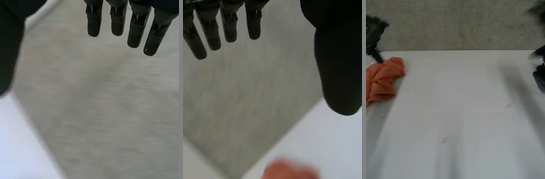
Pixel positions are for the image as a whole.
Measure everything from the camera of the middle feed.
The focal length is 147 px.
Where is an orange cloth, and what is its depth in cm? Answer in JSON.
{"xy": [290, 171], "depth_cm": 33.7}
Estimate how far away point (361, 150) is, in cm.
31.0
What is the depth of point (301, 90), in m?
0.636
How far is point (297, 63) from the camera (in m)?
0.627
